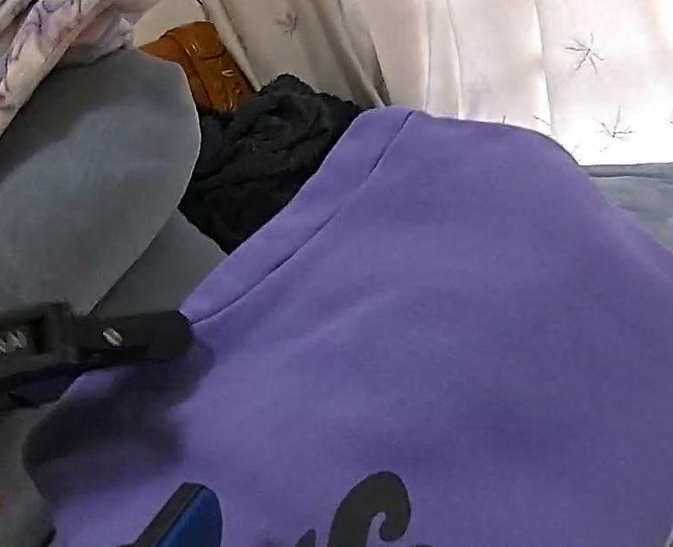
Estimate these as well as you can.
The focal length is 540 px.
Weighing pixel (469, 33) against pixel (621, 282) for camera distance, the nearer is pixel (621, 282).
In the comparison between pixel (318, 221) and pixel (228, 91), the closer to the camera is pixel (318, 221).
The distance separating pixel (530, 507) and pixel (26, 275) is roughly 19.1in.
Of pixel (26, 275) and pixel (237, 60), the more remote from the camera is pixel (237, 60).
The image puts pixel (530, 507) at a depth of 5.3in.
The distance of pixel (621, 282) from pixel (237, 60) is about 46.8in.
